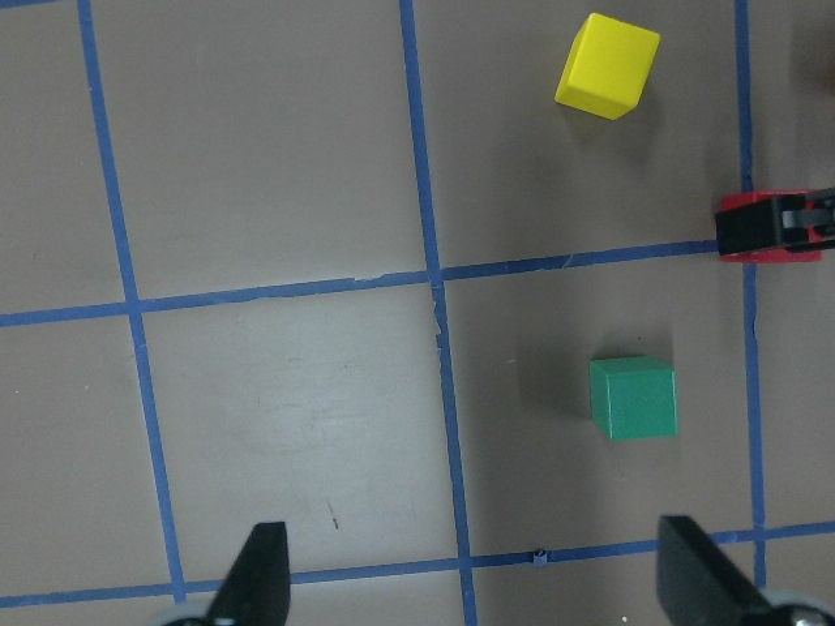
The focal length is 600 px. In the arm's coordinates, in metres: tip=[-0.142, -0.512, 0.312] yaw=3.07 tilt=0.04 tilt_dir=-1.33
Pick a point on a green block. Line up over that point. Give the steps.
Green block: pixel (633, 387)
Where the gripper would land: (444, 357)
Offset right in the image ~ 0.131 m
Offset up in the image ~ -0.017 m
Image right, in the arm's axes = (cos(yaw), sin(yaw)) = (cos(3.07), sin(3.07)) = (-0.997, 0.072)
Image up, in the arm's axes = (-sin(yaw), cos(yaw)) = (-0.072, -0.997)
Move = offset right * image right + offset up * image up = 0.131 * (-0.997, 0.072) + (-0.017) * (-0.072, -0.997) = (-0.129, 0.026) m
Target = tip + move = (-0.142, -0.512) + (-0.129, 0.026) = (-0.271, -0.486) m
Length of the move = sqrt((-0.129)**2 + 0.026**2) = 0.132 m
Lined up already (within 0.02 m)? 0.132 >= 0.02, so no
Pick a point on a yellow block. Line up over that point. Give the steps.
Yellow block: pixel (613, 51)
Where the gripper would land: (444, 357)
Offset right in the image ~ 0.113 m
Offset up in the image ~ 0.210 m
Image right, in the arm's axes = (cos(yaw), sin(yaw)) = (cos(3.07), sin(3.07)) = (-0.997, 0.072)
Image up, in the arm's axes = (-sin(yaw), cos(yaw)) = (-0.072, -0.997)
Move = offset right * image right + offset up * image up = 0.113 * (-0.997, 0.072) + 0.210 * (-0.072, -0.997) = (-0.128, -0.201) m
Target = tip + move = (-0.142, -0.512) + (-0.128, -0.201) = (-0.270, -0.713) m
Length of the move = sqrt((-0.128)**2 + (-0.201)**2) = 0.238 m
Lined up already (within 0.02 m)? 0.238 >= 0.02, so no
